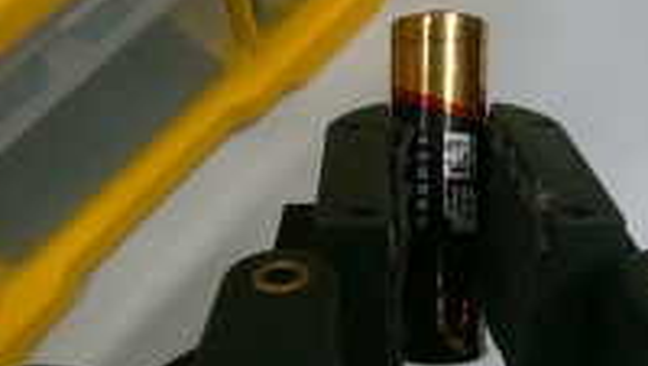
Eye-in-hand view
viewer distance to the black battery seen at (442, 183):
9 cm.
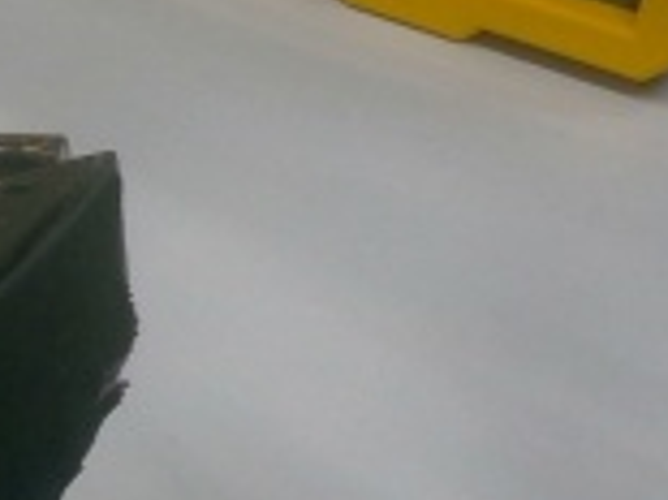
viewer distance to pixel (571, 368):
22 cm.
